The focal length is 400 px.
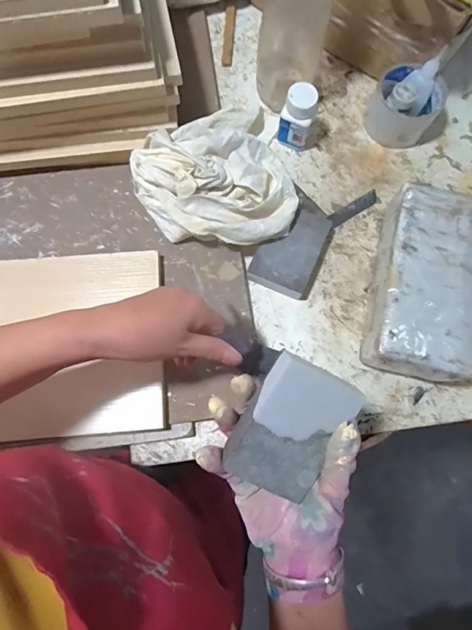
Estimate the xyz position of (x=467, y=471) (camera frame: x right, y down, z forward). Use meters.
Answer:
(0.749, 0.505, 1.279)

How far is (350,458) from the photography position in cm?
28.5

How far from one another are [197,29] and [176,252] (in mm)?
340

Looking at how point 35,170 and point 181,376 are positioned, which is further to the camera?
point 35,170

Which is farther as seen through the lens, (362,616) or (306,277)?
(362,616)

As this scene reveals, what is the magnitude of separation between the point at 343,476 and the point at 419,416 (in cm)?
20.1

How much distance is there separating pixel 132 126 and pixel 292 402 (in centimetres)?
36.9

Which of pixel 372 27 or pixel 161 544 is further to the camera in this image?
pixel 372 27

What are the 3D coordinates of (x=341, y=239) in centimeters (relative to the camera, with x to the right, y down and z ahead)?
(13.2, -9.5, 49.8)

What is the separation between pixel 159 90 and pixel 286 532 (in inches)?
17.15

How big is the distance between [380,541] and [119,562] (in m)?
1.34

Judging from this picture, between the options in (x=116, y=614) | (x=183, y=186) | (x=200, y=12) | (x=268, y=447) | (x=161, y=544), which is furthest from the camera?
(x=200, y=12)

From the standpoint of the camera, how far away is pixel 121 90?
0.41 meters

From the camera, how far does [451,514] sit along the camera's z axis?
1225 millimetres

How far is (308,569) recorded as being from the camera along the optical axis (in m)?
0.30

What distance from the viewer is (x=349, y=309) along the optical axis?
475mm

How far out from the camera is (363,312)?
0.47 m

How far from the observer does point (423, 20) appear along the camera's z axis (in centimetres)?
45.7

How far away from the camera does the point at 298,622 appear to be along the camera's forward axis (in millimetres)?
296

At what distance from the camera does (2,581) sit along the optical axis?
0.18 m

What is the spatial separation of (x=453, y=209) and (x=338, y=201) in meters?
0.13

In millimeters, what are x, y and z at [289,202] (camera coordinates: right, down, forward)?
(62, -131, 461)

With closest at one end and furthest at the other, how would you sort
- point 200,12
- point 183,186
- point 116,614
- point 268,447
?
point 116,614 → point 268,447 → point 183,186 → point 200,12
